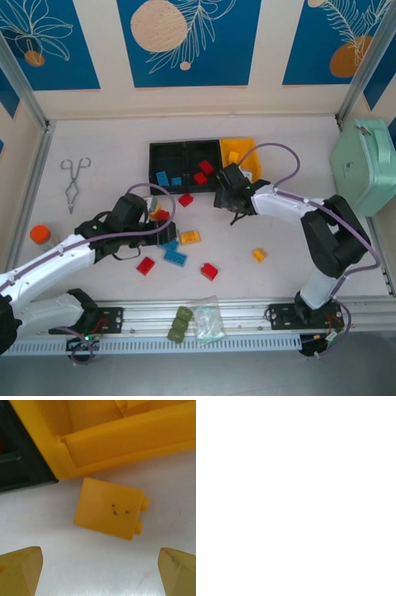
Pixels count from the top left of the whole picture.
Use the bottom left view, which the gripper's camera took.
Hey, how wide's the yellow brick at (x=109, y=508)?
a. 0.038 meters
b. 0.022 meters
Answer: a
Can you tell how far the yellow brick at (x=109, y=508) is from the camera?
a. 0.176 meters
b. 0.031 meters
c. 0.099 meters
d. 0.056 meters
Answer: c
